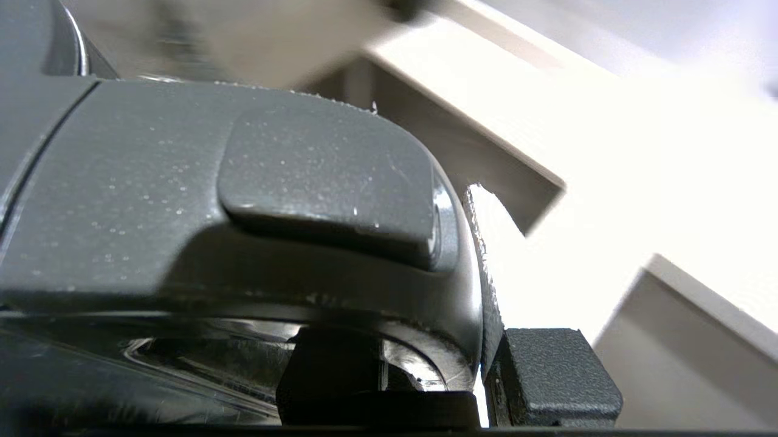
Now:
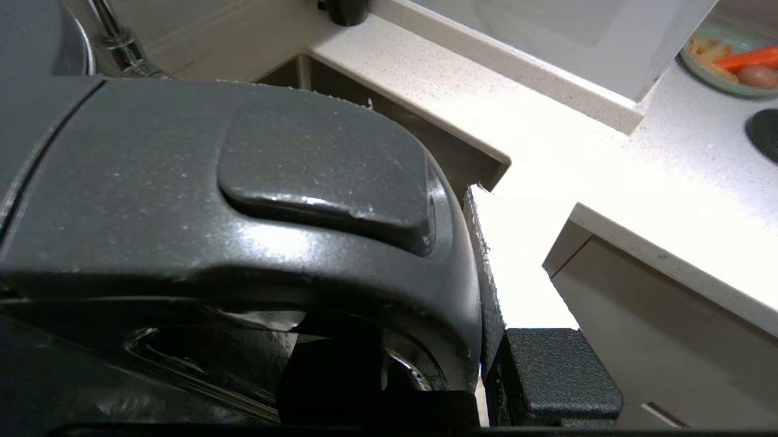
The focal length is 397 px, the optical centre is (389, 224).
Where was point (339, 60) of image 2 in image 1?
[393, 61]
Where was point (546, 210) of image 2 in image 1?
[606, 245]
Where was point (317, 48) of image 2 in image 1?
[372, 48]
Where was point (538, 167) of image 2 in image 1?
[602, 195]
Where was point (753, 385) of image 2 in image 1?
out of view
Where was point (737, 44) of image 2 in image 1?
out of view
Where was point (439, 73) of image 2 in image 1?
[499, 82]
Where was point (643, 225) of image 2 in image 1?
[718, 272]
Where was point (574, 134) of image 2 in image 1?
[645, 160]
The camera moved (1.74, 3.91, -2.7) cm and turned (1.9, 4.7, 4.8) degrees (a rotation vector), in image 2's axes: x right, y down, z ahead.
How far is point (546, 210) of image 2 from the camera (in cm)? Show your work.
Match in image 1: (606, 245)
Lens distortion: small
Without the rotation = (606, 245) rotated by (-1.9, -4.7, -4.8) degrees = (567, 241)
Shift in y = 241 - 210 = 31 px
Pixels from centre = 241 - 224 = 17 px
Depth = (focal length · move down - pixels from centre · move ahead) / shift = (397 · 3.91 - 17 · (-2.7)) / 31 = (1552.27 - (-45.9)) / 31 = 1598.17 / 31 = 51.6 cm
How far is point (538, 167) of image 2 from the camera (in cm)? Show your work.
Match in image 1: (602, 195)
Lens distortion: small
Without the rotation = (602, 195) rotated by (-1.9, -4.7, -4.8) degrees = (559, 193)
Shift in y = 193 - 167 = 26 px
Pixels from centre = 193 - 224 = -31 px
Depth = (focal length · move down - pixels from centre · move ahead) / shift = (397 · 3.91 - (-31) · (-2.7)) / 26 = (1552.27 - 83.7) / 26 = 1468.57 / 26 = 56.5 cm
